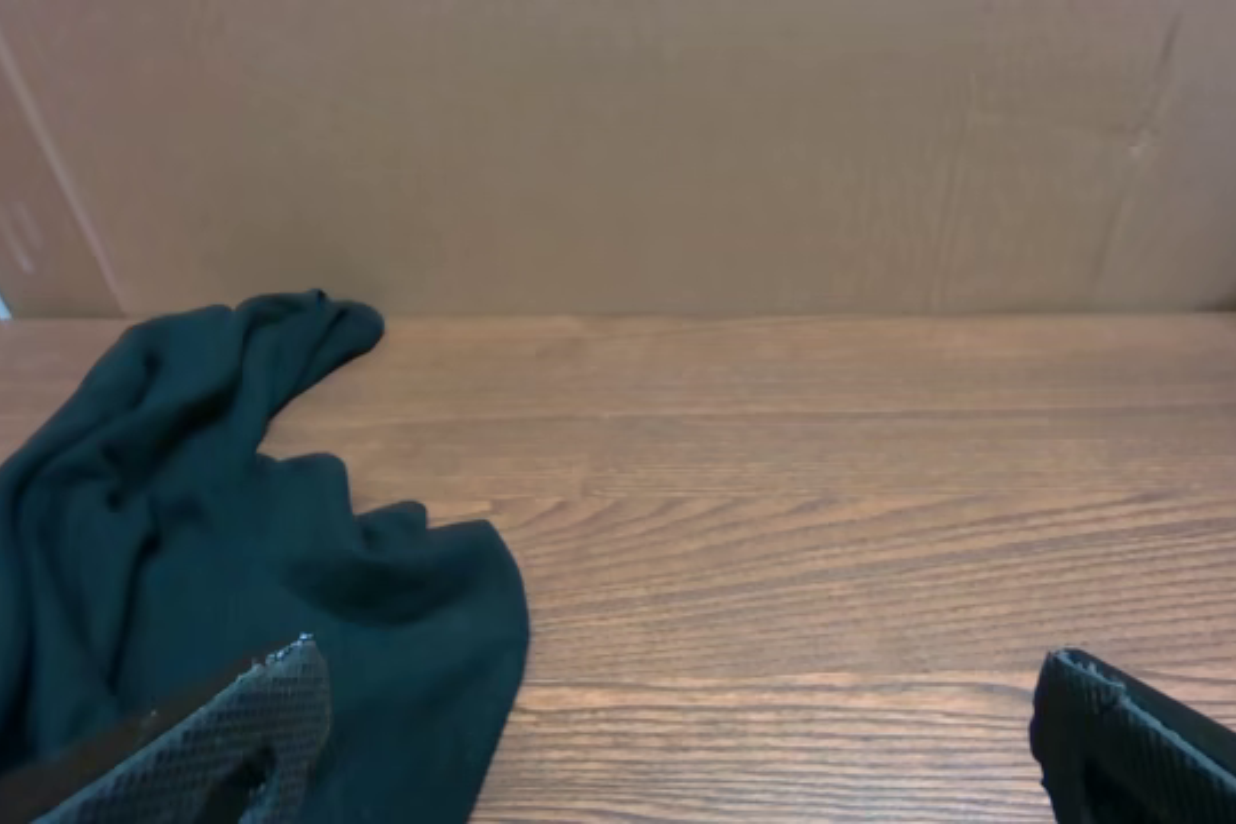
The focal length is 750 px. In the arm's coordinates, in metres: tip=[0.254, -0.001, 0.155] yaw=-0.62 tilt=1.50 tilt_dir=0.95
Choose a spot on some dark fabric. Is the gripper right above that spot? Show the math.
Dark fabric: at (161, 550)
Spot straight below the gripper: below the image
Offset right in the image ~ -0.225 m
Offset up in the image ~ 0.182 m
Image right, in the arm's axes = (cos(yaw), sin(yaw)) = (cos(-0.62), sin(-0.62)) = (0.814, -0.581)
Image up, in the arm's axes = (-sin(yaw), cos(yaw)) = (0.581, 0.814)
Move = offset right * image right + offset up * image up = -0.225 * (0.814, -0.581) + 0.182 * (0.581, 0.814) = (-0.077, 0.279) m
Goal = tip + move = (0.254, -0.001) + (-0.077, 0.279) = (0.177, 0.278) m
Distance to move = sqrt((-0.077)**2 + 0.279**2) = 0.289 m
Lined up (within 0.02 m)? 0.289 >= 0.02, so no
